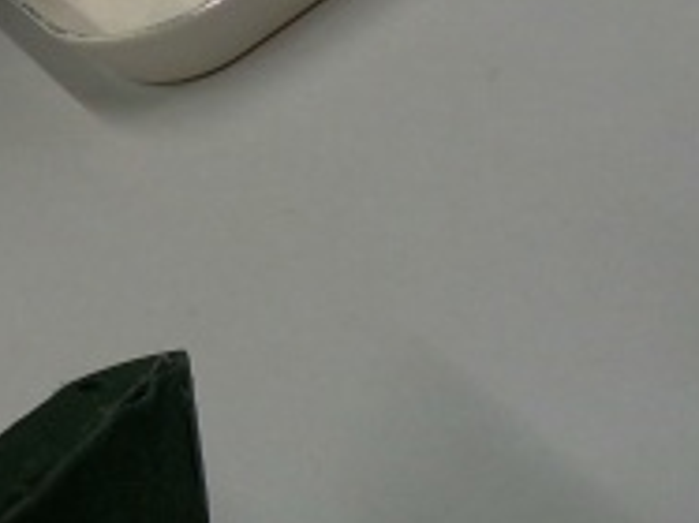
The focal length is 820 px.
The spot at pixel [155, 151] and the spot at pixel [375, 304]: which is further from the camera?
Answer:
The spot at pixel [155, 151].
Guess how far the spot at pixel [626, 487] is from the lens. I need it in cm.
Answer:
10.8 centimetres.
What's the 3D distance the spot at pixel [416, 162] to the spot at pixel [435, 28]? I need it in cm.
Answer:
4.2 centimetres.
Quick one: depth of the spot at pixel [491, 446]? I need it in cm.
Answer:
12.0 centimetres.
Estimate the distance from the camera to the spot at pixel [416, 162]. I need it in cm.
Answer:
16.4 centimetres.
